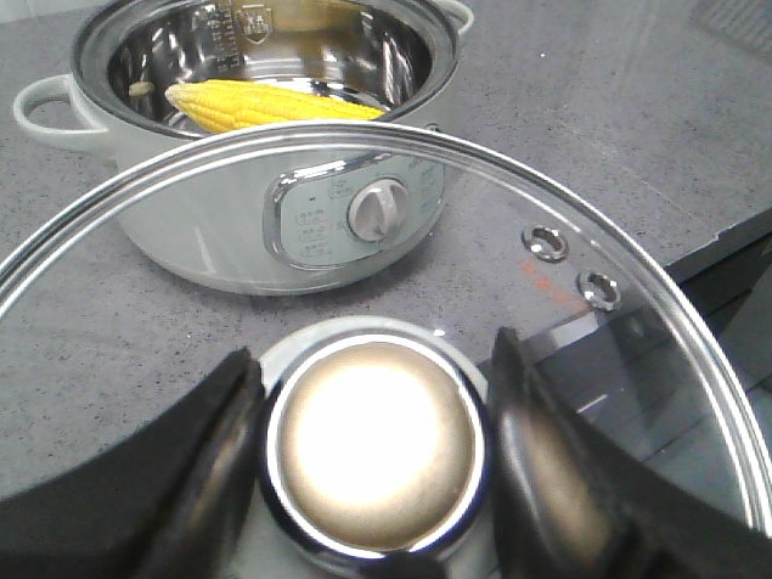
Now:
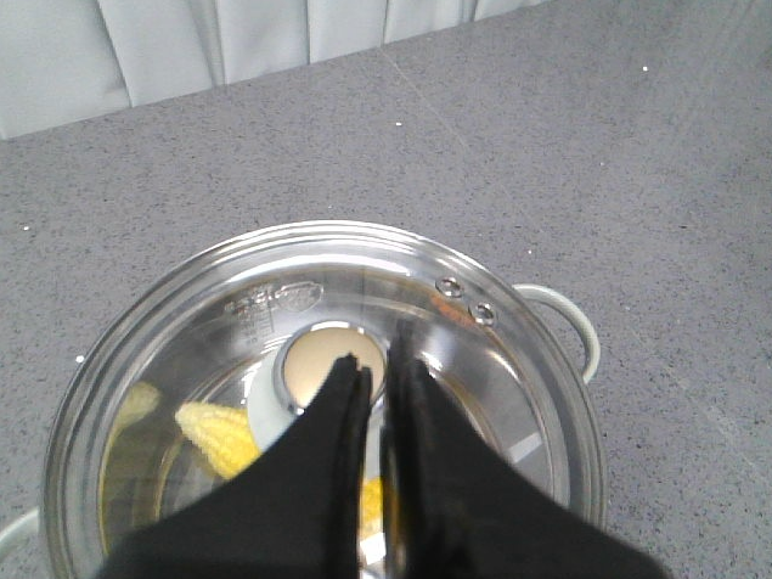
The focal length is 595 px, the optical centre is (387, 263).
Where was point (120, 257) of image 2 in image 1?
hidden
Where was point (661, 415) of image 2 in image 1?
[556, 145]
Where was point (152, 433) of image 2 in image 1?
[147, 83]
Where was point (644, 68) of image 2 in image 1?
out of view
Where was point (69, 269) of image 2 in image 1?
hidden
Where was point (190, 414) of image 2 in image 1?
[178, 91]
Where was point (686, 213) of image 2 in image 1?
[586, 43]
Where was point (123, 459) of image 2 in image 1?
[126, 73]
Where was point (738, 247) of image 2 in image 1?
[628, 59]
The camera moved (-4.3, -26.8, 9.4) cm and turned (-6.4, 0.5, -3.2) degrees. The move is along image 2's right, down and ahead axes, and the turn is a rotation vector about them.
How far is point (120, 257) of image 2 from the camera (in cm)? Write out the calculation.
Match in image 1: hidden, so can't triangulate
Depth by eye ≈ 48.4 cm
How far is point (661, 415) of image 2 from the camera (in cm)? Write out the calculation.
Match in image 1: (556, 145)
Lens distortion: small
With the camera's turn undone = (556, 145) rotated by (6.4, -0.5, 3.2) degrees = (563, 84)
Parallax in y = 84 − 415 = -331 px
Pixels from centre = 84 − 263 = -179 px
Depth = (focal length × move down − pixels from centre × move ahead) ÷ parallax = (595 × (-26.8) − (-179) × 9.4) ÷ (-331) = (-15946 − (-1682.6)) ÷ (-331) = -14263.4 ÷ (-331) = 43.1 cm
